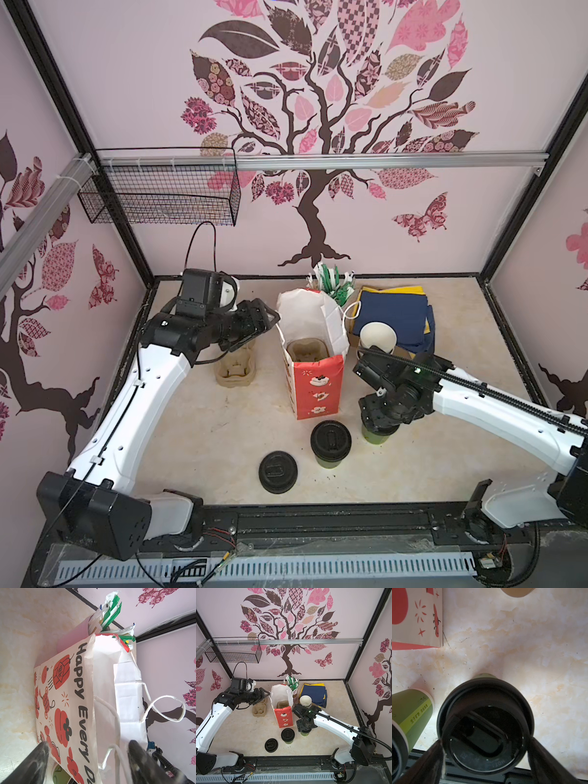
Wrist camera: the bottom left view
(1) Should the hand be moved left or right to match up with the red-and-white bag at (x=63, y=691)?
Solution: Left
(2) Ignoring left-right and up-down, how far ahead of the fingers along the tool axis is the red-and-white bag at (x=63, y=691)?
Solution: 9.3 centimeters
